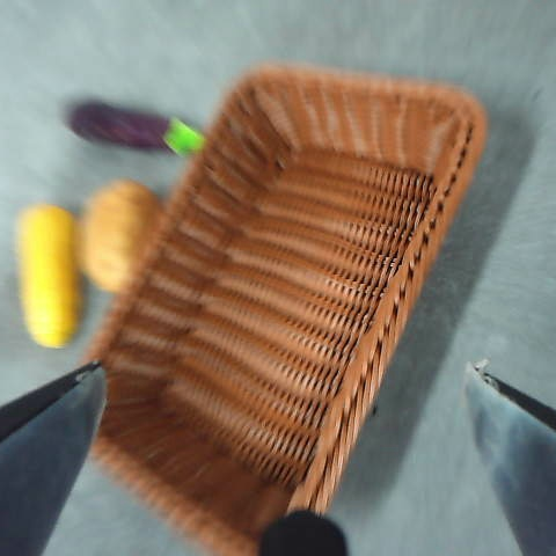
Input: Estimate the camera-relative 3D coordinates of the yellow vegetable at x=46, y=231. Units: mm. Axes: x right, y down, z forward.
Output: [-216, -39, 455]
